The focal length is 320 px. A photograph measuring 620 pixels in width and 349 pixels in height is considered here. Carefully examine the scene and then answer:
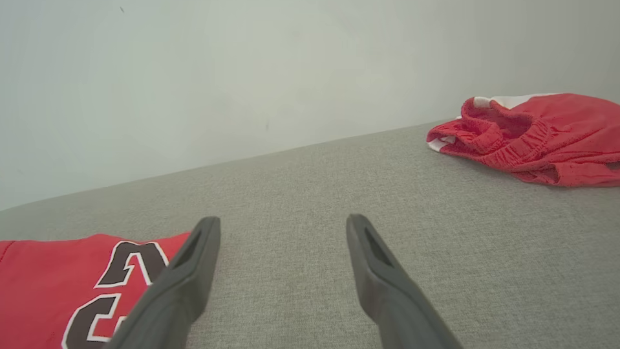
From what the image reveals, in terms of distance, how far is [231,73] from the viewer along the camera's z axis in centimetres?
59.0

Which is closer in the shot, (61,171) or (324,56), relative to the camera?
(324,56)

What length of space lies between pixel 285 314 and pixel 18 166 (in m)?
0.78

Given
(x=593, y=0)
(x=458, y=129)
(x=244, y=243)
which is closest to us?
(x=244, y=243)

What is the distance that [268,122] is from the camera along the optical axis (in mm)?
627

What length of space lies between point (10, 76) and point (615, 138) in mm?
883

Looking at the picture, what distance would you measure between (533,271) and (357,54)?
468mm

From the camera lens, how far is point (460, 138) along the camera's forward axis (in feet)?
1.02

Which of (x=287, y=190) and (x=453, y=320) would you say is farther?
(x=287, y=190)

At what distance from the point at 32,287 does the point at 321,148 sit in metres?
0.34

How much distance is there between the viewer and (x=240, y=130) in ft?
2.08

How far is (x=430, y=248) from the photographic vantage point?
0.736ft

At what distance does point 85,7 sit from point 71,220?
38.2cm

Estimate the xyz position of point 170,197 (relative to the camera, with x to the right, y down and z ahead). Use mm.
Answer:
(-174, 28, 387)

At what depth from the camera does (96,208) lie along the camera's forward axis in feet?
1.30

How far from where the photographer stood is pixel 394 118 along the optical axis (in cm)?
62.3

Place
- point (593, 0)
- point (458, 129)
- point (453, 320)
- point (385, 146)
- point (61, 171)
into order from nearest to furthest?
1. point (453, 320)
2. point (458, 129)
3. point (385, 146)
4. point (593, 0)
5. point (61, 171)

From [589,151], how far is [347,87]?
39.9cm

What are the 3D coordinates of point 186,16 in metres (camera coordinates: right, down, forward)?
(-0.206, -0.260, 0.551)

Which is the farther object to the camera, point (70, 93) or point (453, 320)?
point (70, 93)

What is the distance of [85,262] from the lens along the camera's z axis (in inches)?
9.06

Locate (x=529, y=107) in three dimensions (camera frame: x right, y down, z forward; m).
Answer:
(0.215, -0.065, 0.328)

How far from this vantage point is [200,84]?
596 millimetres
